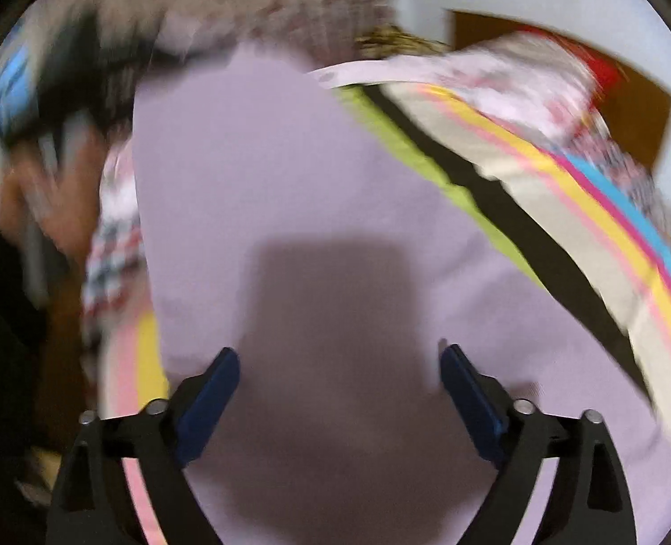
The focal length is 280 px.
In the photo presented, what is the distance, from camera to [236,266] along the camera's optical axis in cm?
14.4

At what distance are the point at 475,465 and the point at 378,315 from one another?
8.3cm

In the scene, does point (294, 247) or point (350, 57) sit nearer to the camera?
point (294, 247)

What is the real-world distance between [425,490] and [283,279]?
0.12 m

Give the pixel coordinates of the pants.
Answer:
(258,169)

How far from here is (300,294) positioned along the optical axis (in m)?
0.14

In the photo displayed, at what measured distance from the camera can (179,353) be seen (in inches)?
4.64

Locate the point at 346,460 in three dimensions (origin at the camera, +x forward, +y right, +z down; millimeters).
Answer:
(90, 4, 74)

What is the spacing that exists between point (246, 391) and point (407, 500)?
0.273 ft

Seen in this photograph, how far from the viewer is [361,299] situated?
0.13m

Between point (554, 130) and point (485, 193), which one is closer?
point (485, 193)

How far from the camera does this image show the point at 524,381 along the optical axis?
96 millimetres

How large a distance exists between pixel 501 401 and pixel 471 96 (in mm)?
905

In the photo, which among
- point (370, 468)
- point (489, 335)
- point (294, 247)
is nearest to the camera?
point (370, 468)

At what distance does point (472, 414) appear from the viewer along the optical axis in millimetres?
73

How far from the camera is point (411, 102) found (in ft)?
1.02

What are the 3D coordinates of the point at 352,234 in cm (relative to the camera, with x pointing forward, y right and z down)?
(15.9, 1.0, -2.2)

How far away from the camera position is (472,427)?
0.232 ft
